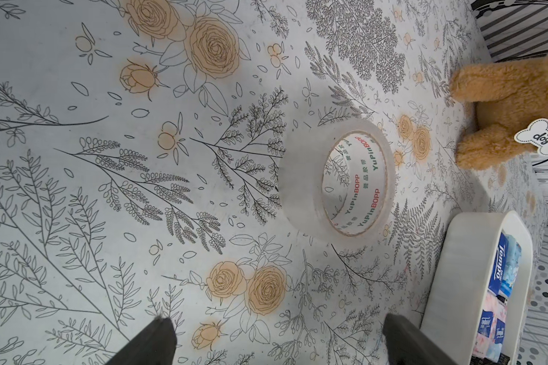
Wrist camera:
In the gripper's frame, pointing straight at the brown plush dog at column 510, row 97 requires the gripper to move up.
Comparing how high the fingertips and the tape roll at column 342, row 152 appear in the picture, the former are lower.
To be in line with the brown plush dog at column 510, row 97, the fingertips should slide 0.31 metres right.
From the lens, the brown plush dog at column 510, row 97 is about 0.33 metres away.
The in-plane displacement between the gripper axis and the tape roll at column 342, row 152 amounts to 0.07 metres right and 0.00 metres up.
